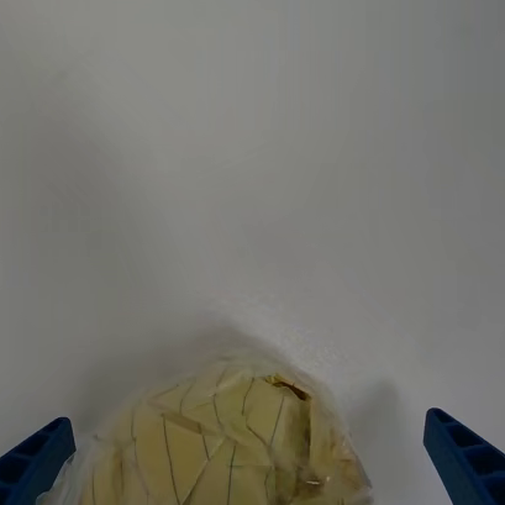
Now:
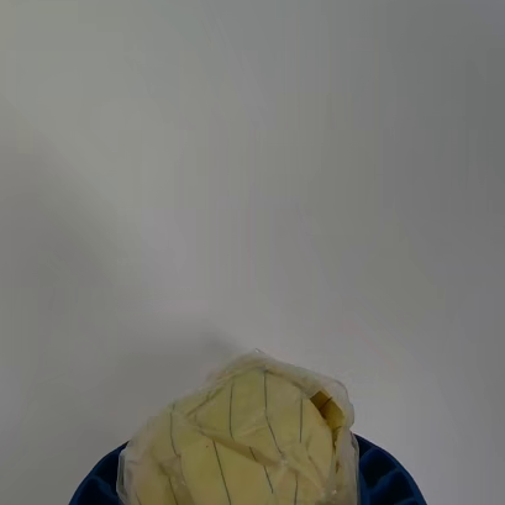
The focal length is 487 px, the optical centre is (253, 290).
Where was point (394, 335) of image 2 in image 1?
[465, 310]
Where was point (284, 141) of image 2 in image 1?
[367, 74]
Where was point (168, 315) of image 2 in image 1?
[217, 259]
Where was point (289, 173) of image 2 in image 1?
[368, 112]
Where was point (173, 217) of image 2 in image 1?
[232, 148]
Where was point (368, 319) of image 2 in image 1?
[438, 289]
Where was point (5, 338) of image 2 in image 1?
[32, 264]
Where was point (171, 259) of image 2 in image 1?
[225, 196]
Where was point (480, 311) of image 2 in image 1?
out of view
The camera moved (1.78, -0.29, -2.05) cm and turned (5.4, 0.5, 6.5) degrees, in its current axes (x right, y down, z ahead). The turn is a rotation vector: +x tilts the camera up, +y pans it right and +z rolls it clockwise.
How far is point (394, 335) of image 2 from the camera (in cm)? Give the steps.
In image 1: (465, 310)
Lens distortion: small
Corrected for the turn = (465, 310) rotated by (-5.4, -0.5, -6.5) degrees = (465, 332)
Shift in x = 465 - 394 = 71 px
Pixels from centre = 465 - 253 = 212 px
Depth = (focal length * move right - pixels from centre * move ahead) / shift = (487 * 1.78 - 212 * (-2.05)) / 71 = (866.86 - (-434.6)) / 71 = 1301.46 / 71 = 18.3 cm
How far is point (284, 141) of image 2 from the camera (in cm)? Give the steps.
In image 1: (367, 74)
Lens distortion: small
Corrected for the turn = (367, 74) rotated by (-5.4, -0.5, -6.5) degrees = (337, 116)
Shift in x = 337 - 284 = 53 px
Pixels from centre = 337 - 253 = 84 px
Depth = (focal length * move right - pixels from centre * move ahead) / shift = (487 * 1.78 - 84 * (-2.05)) / 53 = (866.86 - (-172.2)) / 53 = 1039.06 / 53 = 19.6 cm
